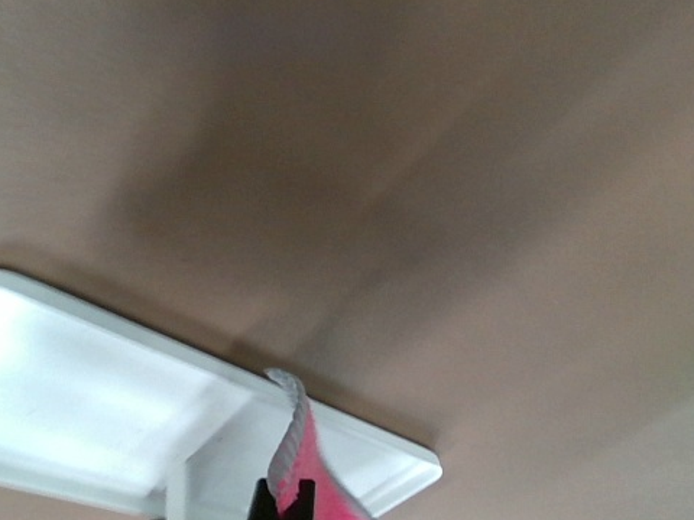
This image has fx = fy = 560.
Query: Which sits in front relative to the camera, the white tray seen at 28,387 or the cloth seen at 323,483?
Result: the cloth
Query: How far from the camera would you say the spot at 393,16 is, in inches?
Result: 5.9 in
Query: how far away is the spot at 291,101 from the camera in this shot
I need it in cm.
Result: 15.8 cm
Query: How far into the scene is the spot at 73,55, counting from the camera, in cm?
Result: 13.8 cm
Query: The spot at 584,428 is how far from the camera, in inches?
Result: 12.5 in
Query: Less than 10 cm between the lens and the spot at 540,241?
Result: no
